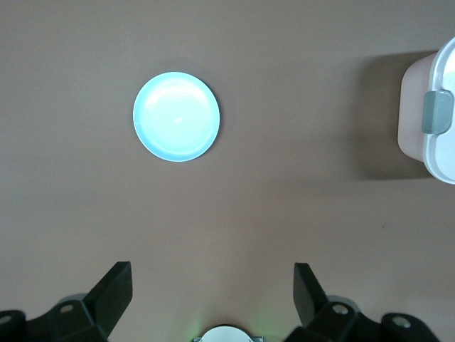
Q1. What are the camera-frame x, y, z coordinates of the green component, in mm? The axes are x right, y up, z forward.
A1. (316, 101, 413)

